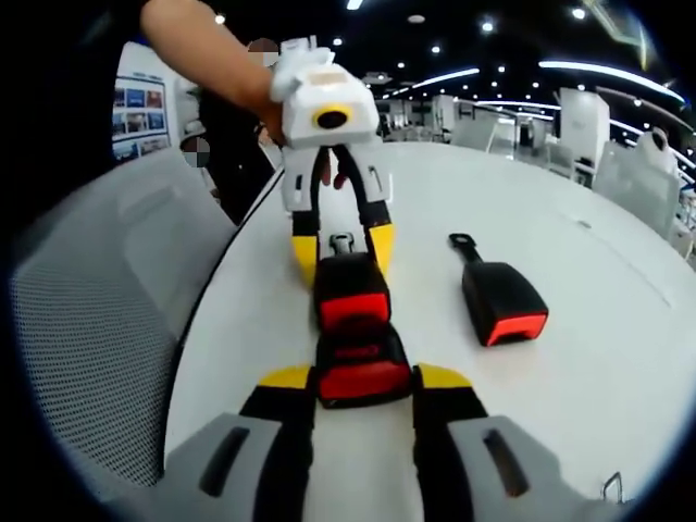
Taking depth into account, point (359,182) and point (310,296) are 10.6 centimetres apart.
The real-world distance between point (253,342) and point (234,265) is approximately 12.9 centimetres.
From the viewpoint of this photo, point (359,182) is 18.8 centimetres away.
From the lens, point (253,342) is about 15.2 centimetres away.
